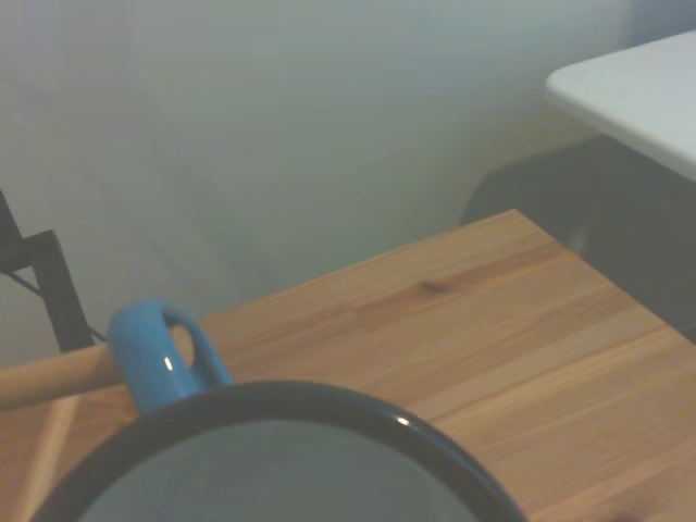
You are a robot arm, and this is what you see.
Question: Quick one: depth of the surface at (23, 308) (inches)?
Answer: Maybe 31.0in.

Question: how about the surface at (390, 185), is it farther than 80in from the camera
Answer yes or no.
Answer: No.

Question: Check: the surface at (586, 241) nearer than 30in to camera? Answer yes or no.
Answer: No.

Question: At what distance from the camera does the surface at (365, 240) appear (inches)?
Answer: That's 36.1in.

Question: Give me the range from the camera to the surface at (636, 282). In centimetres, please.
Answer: Estimated at 115.4cm.

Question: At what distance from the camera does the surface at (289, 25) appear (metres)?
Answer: It's roughly 0.711m from the lens.

